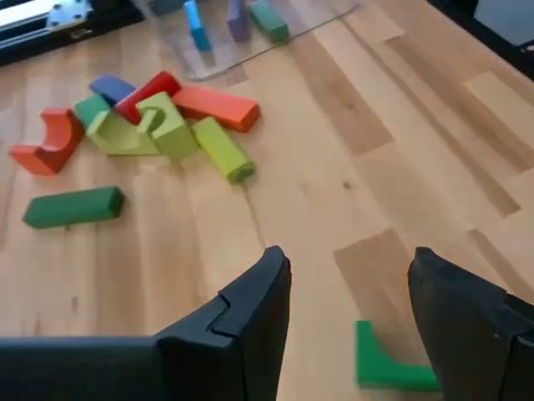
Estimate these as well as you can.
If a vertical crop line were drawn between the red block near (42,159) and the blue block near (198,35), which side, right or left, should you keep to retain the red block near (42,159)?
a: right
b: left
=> b
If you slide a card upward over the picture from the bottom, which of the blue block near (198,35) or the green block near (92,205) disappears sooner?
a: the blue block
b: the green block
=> b
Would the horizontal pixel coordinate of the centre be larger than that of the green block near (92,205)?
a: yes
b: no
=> a
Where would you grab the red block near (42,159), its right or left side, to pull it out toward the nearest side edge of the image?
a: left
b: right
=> a
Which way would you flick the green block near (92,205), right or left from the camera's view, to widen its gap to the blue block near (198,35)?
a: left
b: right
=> a
